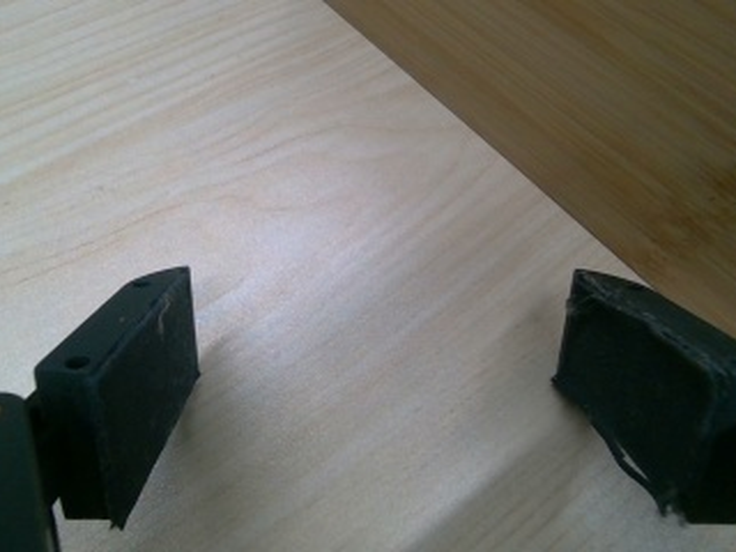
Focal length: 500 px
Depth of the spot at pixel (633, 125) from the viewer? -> 9.9 cm
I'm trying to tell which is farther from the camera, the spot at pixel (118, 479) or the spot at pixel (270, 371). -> the spot at pixel (270, 371)
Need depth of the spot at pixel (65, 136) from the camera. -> 13.0 cm
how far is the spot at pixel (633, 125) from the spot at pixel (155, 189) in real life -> 10.8 cm
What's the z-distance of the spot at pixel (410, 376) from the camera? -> 10.3 cm
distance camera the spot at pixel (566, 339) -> 9.2 cm
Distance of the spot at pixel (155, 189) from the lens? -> 12.3 cm
